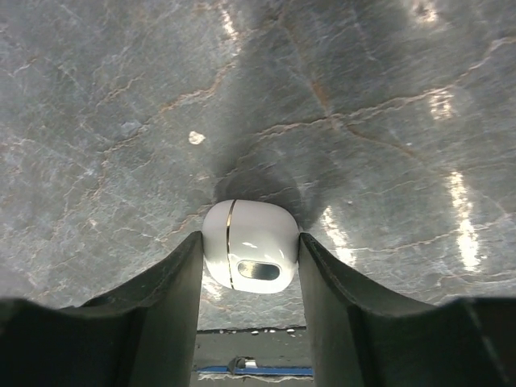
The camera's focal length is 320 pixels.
Give me the fingertip distance to the small white charging case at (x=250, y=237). No need to be exact.
14 mm
